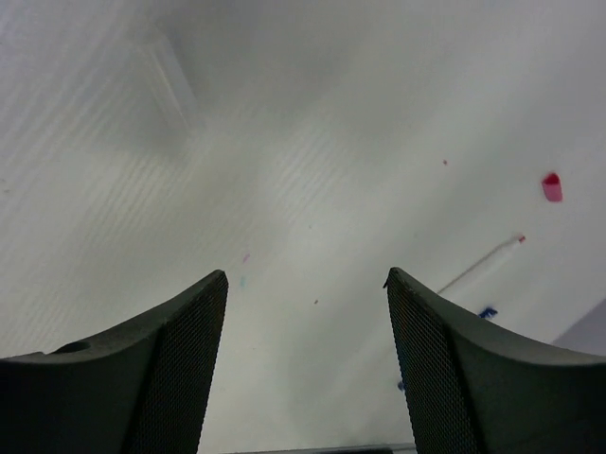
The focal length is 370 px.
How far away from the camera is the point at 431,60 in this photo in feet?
0.646

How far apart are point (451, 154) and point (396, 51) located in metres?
0.090

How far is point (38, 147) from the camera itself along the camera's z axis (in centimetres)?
14.7

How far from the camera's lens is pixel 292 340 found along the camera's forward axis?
0.303m

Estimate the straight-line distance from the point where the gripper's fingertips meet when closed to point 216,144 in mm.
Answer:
77

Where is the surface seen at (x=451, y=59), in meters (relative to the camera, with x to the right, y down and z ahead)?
(0.078, -0.093, 0.202)

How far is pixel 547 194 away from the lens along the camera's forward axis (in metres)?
0.324

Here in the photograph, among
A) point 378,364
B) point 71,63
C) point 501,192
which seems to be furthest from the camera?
point 378,364

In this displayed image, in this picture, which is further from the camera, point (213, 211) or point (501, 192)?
point (501, 192)

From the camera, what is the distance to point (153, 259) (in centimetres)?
20.1

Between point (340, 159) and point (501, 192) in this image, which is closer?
point (340, 159)

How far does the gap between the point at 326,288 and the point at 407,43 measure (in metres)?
0.171

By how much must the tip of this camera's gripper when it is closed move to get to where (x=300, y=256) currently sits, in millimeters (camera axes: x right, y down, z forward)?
(-4, 0, 98)

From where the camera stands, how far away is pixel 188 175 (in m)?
0.180

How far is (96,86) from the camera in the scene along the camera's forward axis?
0.142 meters

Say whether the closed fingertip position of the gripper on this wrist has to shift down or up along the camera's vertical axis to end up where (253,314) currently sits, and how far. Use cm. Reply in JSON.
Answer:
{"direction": "down", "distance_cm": 4.2}

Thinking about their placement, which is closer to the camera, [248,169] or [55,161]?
[55,161]

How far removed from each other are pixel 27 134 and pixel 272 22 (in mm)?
107

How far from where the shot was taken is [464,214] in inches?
11.60

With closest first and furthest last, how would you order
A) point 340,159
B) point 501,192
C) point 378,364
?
1. point 340,159
2. point 501,192
3. point 378,364

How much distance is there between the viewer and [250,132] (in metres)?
0.180

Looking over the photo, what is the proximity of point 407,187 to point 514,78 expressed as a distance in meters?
0.093

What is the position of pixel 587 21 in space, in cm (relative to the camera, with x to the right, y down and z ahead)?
(17.1, -12.7, 22.5)

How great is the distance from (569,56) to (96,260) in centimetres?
30.8

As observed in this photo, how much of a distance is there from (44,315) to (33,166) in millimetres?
88

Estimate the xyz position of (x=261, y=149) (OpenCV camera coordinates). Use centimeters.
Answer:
(-2.4, -4.0, 18.8)

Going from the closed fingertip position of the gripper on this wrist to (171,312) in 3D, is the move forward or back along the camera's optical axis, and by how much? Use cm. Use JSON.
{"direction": "back", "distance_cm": 5.2}
